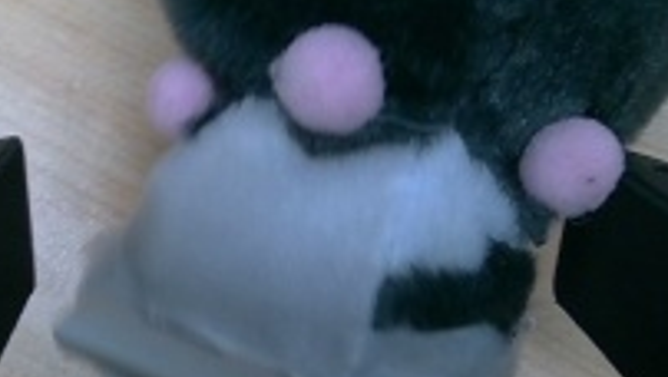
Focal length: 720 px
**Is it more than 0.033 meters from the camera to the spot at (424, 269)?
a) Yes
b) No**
a)

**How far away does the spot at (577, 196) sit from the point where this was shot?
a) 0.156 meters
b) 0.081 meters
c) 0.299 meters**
b)

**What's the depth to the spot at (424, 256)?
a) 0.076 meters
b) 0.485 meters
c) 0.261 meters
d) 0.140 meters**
a)

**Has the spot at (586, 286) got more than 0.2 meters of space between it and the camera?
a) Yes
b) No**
b)

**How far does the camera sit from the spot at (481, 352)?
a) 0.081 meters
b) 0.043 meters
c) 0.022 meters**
a)

